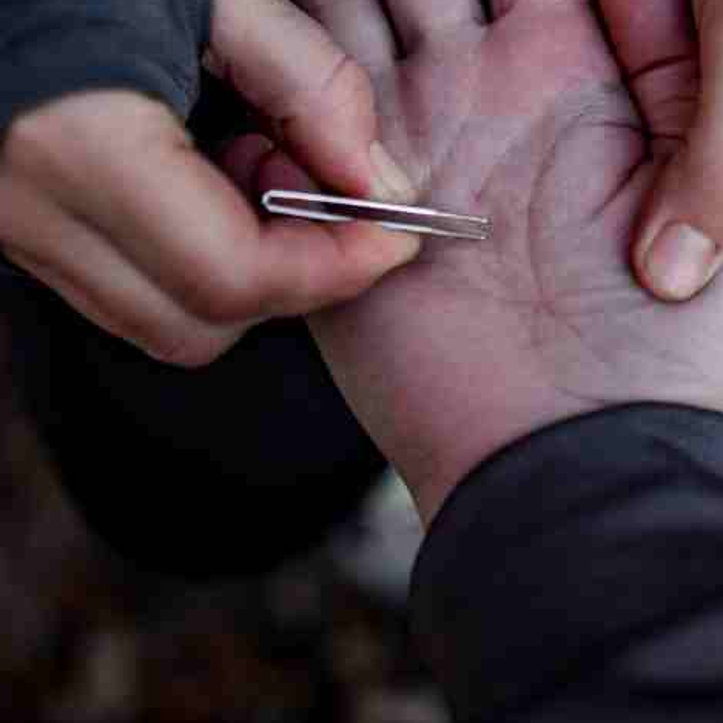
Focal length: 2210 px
Input: longest dimension the metal tweezers
No need to be exact. Write numbers in words.
Output: Fifty-seven millimetres.
Input: Please report the distance between the lens and the metal tweezers. No need to be exact. Write numbers in words.
Output: Five hundred forty-seven millimetres.
